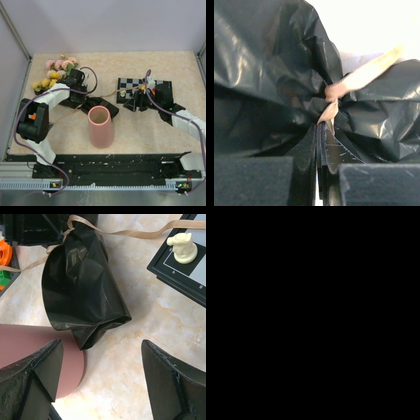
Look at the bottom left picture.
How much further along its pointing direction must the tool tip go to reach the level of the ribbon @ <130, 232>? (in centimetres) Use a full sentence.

Ignoring sideways offset, the ribbon @ <130, 232> is ahead of the fingertips along the gripper's axis by 22.4 centimetres.

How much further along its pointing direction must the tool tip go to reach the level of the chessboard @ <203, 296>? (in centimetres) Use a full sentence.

Ignoring sideways offset, the chessboard @ <203, 296> is ahead of the fingertips along the gripper's axis by 6.2 centimetres.

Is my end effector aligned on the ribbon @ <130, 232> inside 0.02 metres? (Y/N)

N

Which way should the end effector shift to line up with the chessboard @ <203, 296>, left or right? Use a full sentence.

The lateral correction needed for the chessboard @ <203, 296> is to the right.

